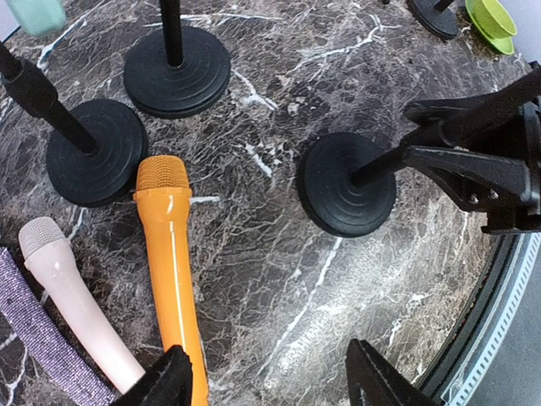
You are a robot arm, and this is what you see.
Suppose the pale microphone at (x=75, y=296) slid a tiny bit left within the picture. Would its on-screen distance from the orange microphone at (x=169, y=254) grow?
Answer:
yes
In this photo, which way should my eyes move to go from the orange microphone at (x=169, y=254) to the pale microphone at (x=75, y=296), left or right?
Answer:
left
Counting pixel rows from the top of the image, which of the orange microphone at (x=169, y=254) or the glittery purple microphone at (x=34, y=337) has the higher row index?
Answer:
the glittery purple microphone
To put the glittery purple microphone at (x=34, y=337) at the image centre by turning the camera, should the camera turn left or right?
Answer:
left
